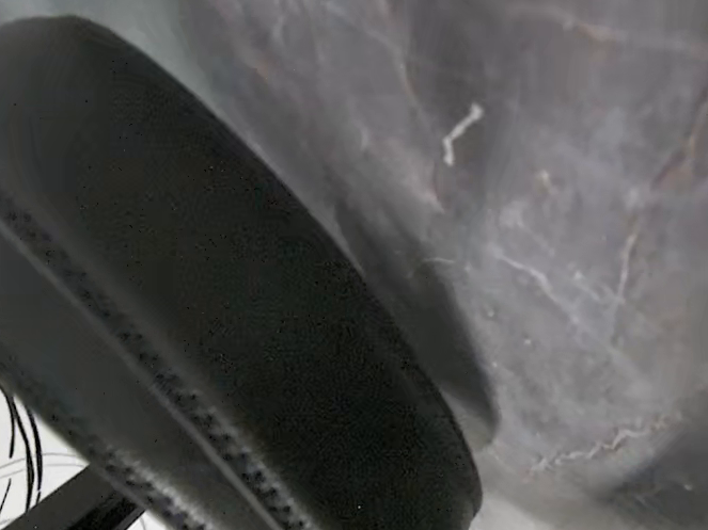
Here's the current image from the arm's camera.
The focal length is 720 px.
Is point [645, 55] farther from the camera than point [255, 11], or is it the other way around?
Point [255, 11].
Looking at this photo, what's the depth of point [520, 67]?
8.3 centimetres.
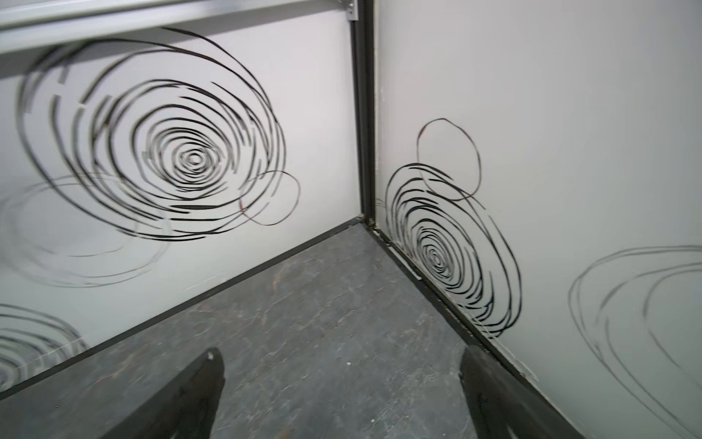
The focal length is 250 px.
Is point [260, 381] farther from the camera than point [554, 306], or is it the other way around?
Point [260, 381].
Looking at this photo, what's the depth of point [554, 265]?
29.1 centimetres.
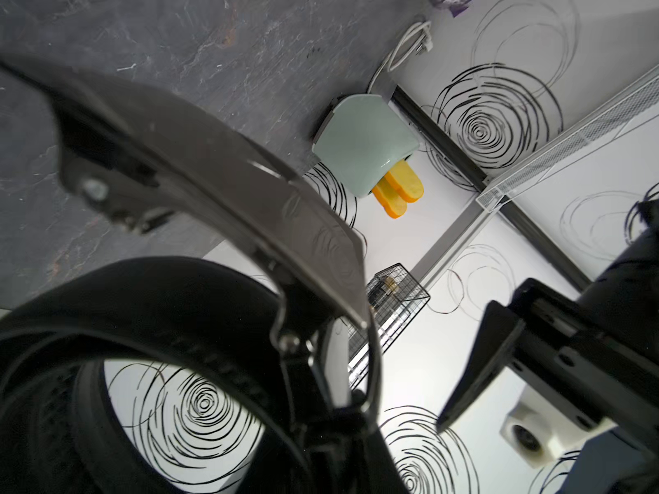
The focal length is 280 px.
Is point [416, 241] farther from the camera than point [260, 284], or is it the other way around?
Point [416, 241].
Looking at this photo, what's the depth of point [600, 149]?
54.5 centimetres.
